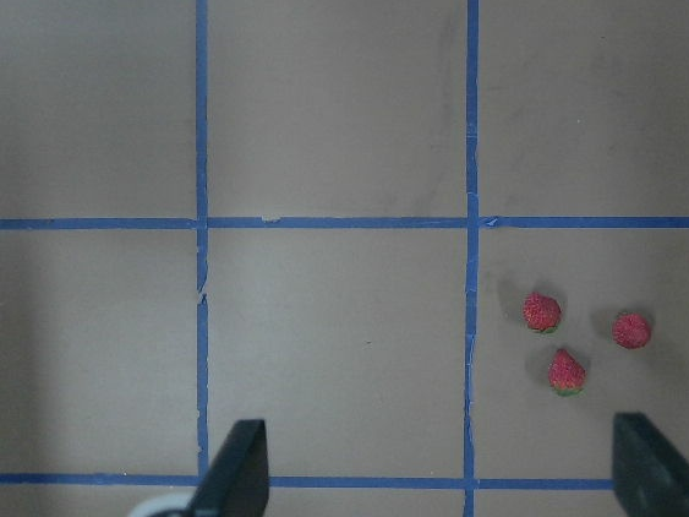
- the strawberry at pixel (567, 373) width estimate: 0.033 metres
